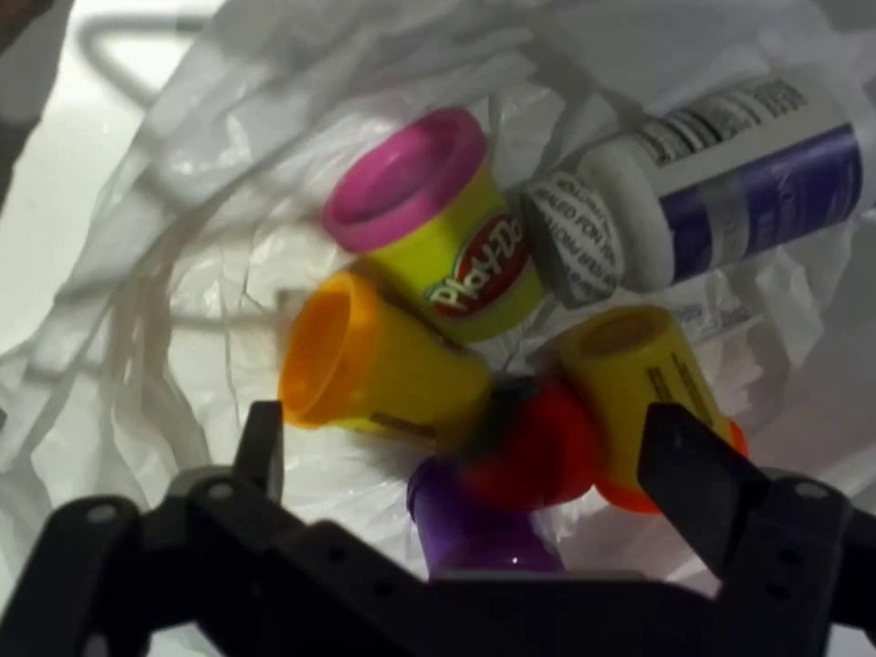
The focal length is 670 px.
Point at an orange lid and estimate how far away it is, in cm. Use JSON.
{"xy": [333, 329], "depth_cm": 20.8}
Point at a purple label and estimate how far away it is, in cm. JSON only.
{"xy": [759, 206], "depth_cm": 17.3}
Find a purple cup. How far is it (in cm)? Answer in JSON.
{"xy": [479, 537], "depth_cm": 21.6}
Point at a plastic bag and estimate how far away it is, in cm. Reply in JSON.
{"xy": [102, 409], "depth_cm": 19.4}
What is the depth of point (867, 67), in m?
0.192
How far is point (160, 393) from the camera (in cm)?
23.2
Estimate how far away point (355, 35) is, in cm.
14.2
